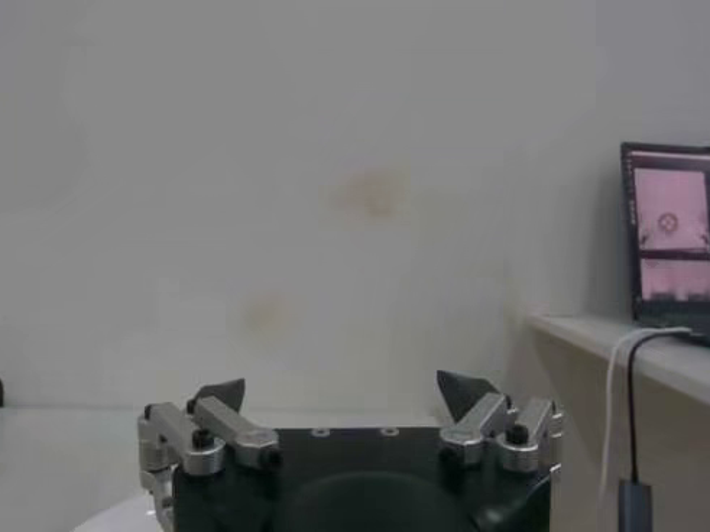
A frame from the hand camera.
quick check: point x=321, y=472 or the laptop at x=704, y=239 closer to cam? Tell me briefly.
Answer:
Point x=321, y=472.
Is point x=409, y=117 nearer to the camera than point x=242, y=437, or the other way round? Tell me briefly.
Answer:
Point x=242, y=437, it seems.
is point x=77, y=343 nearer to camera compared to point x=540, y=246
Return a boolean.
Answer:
true
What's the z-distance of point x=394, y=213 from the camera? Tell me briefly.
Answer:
About 26.8 in from the camera.
